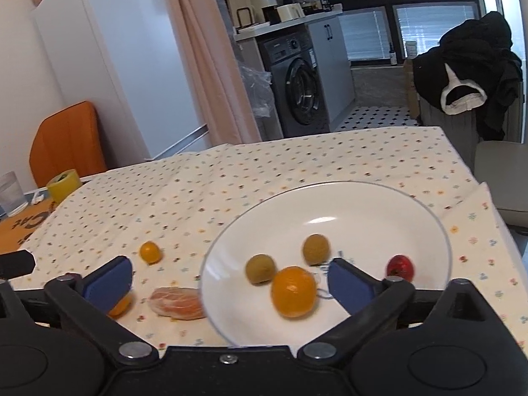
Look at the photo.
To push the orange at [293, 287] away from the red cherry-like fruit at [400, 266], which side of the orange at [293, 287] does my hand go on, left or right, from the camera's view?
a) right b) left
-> a
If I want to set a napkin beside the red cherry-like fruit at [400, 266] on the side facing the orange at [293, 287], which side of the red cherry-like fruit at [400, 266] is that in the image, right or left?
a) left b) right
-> a
